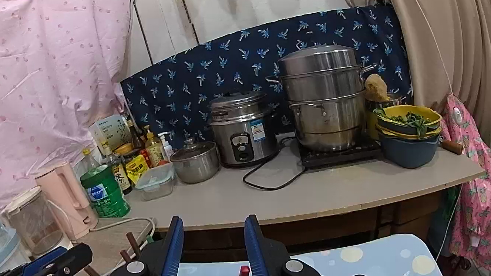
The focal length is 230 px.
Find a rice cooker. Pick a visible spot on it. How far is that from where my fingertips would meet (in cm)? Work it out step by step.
Where the fingertips would meet: pixel (215, 230), depth ≈ 12.9 cm
Rice cooker: pixel (241, 125), depth ≈ 79.4 cm
Ahead = object depth - fingertip depth = 79.4 - 12.9 = 66.5 cm
Right of the fingertips ≈ 9.8 cm
Down from the fingertips ≈ -18.0 cm
Distance = sqrt(ahead^2 + right^2 + down^2) = sqrt(66.5^2 + 9.8^2 + (-18.0)^2) = 69.6 cm
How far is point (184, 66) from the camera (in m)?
1.026
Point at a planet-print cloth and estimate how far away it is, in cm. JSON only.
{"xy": [397, 251], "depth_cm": 32.6}
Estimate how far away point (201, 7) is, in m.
0.976
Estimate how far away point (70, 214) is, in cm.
61.5
